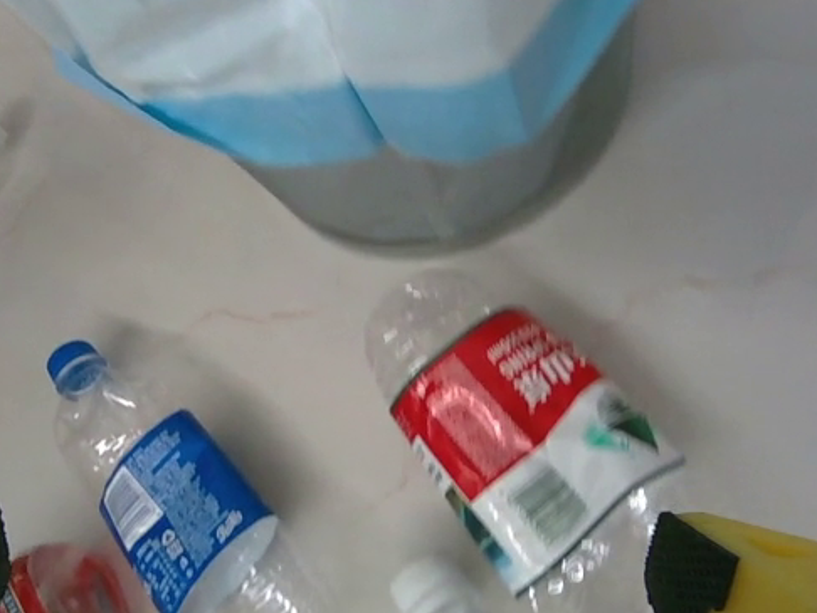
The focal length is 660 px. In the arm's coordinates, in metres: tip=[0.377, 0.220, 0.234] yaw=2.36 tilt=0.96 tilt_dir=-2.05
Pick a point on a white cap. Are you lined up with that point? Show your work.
White cap: pixel (431, 585)
Where the gripper would land if lowered straight down: (517, 581)
Error right in the picture ≈ -0.034 m
Error up in the picture ≈ -0.001 m
Picture right, in the arm's axes = (cos(yaw), sin(yaw)) = (cos(2.36), sin(2.36)) = (-0.710, 0.704)
Picture up, in the arm's axes = (-sin(yaw), cos(yaw)) = (-0.704, -0.710)
Move = error right × picture right + error up × picture up = -0.034 × (-0.710, 0.704) + (-0.001) × (-0.704, -0.710) = (0.025, -0.023) m
Target = tip + move = (0.377, 0.220) + (0.025, -0.023) = (0.402, 0.197) m
Distance to move = √(0.025² + (-0.023)²) = 0.034 m
Lined up (within 0.02 m)? 0.034 ≥ 0.02, so no
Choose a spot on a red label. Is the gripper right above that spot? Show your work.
Red label: pixel (491, 397)
Where the gripper would land if lowered straight down: (517, 581)
Error right in the picture ≈ -0.001 m
Error up in the picture ≈ 0.068 m
Picture right, in the arm's axes = (cos(yaw), sin(yaw)) = (cos(2.36), sin(2.36)) = (-0.710, 0.704)
Picture up, in the arm's axes = (-sin(yaw), cos(yaw)) = (-0.704, -0.710)
Move = error right × picture right + error up × picture up = -0.001 × (-0.710, 0.704) + 0.068 × (-0.704, -0.710) = (-0.047, -0.049) m
Target = tip + move = (0.377, 0.220) + (-0.047, -0.049) = (0.330, 0.171) m
Distance to move = √((-0.047)² + (-0.049)²) = 0.068 m
Lined up (within 0.02 m)? 0.068 ≥ 0.02, so no
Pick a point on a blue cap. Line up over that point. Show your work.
Blue cap: pixel (76, 363)
Where the gripper would land if lowered straight down: (517, 581)
Error right in the picture ≈ -0.229 m
Error up in the picture ≈ 0.115 m
Picture right, in the arm's axes = (cos(yaw), sin(yaw)) = (cos(2.36), sin(2.36)) = (-0.710, 0.704)
Picture up, in the arm's axes = (-sin(yaw), cos(yaw)) = (-0.704, -0.710)
Move = error right × picture right + error up × picture up = -0.229 × (-0.710, 0.704) + 0.115 × (-0.704, -0.710) = (0.082, -0.243) m
Target = tip + move = (0.377, 0.220) + (0.082, -0.243) = (0.459, -0.023) m
Distance to move = √(0.082² + (-0.243)²) = 0.256 m
Already lined up (within 0.02 m)? 0.256 ≥ 0.02, so no
